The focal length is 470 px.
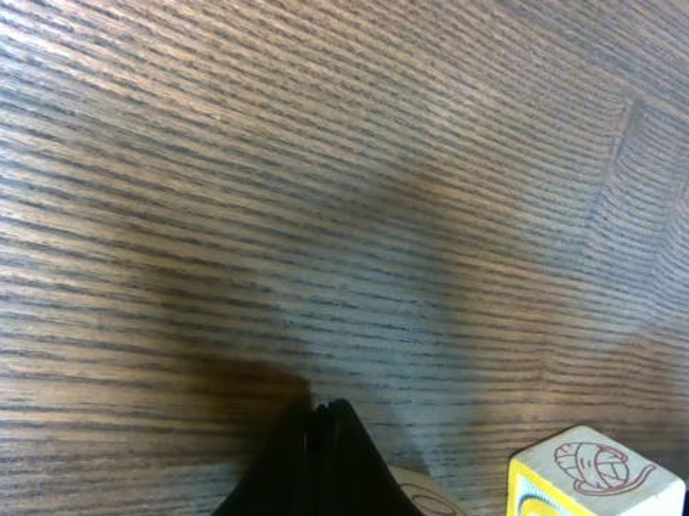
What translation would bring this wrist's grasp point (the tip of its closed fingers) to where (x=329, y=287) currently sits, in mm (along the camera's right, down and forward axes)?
(2, -28, 1)

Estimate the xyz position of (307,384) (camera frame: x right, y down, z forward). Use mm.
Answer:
(-8, 27, 98)

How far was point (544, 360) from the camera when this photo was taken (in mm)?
133

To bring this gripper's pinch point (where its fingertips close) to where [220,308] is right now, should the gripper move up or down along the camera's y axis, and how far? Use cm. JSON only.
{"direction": "up", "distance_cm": 2.4}

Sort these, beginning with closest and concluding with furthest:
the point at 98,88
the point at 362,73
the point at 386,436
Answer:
the point at 98,88 < the point at 362,73 < the point at 386,436

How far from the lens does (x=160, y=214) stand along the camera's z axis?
0.255ft

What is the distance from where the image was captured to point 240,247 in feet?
0.28

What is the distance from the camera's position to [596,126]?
0.12 m

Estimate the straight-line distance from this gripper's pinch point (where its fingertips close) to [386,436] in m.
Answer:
0.02

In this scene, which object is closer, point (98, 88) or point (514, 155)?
point (98, 88)

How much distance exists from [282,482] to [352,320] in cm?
4.3

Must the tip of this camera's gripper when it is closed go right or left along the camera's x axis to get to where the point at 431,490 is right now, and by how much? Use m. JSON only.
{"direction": "right", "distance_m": 0.026}

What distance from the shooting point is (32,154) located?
6.7cm

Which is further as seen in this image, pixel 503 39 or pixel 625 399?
pixel 625 399

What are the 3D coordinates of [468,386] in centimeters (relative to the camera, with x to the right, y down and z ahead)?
(3.2, 3.3, 12.1)

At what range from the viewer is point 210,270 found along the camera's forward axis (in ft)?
0.27

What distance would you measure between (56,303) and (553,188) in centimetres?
11.3

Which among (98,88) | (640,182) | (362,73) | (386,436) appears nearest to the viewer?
(98,88)

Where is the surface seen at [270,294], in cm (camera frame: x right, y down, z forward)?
(-1.4, 0.7, 9.0)

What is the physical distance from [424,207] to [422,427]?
0.06 metres

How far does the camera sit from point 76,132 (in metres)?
0.07

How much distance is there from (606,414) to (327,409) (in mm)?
107

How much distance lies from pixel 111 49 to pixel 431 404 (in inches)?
3.96

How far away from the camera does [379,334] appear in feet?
0.34

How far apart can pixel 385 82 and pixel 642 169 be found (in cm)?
8.9

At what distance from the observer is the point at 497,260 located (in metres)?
0.12

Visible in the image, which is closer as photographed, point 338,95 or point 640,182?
point 338,95
